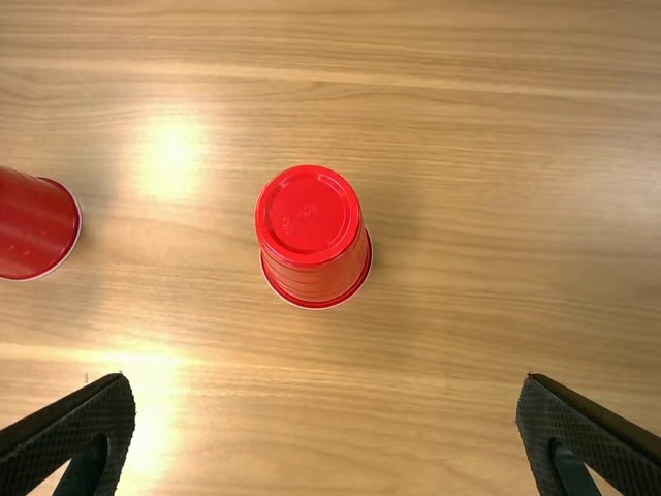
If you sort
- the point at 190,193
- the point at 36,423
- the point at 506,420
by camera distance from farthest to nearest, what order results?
the point at 190,193 → the point at 506,420 → the point at 36,423

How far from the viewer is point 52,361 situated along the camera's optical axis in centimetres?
33.4

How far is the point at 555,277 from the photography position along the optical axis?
0.341 meters

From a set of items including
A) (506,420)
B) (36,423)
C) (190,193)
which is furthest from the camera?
(190,193)

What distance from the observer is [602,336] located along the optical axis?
1.083ft

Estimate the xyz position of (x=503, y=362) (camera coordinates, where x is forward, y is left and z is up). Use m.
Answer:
(0.328, -0.148, -0.092)

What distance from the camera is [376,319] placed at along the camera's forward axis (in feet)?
1.104

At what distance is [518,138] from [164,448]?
0.407 meters

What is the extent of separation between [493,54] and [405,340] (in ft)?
0.944

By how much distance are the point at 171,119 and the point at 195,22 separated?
10.9cm

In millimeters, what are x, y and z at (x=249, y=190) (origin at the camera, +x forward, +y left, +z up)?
(362, 67, 53)

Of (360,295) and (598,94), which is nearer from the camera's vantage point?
(360,295)

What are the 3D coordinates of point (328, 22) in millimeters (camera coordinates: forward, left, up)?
(396, -5, 227)

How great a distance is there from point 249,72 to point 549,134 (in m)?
0.289

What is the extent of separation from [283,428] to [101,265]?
21.1 centimetres

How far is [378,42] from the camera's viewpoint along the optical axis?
391 mm

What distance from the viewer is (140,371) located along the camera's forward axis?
13.03 inches

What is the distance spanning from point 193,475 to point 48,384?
0.144 metres

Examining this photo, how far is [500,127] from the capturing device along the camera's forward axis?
370 millimetres

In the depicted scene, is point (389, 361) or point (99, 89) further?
point (99, 89)

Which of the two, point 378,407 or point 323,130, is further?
point 323,130

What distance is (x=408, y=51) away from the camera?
38.8 centimetres

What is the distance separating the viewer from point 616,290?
1.108 feet
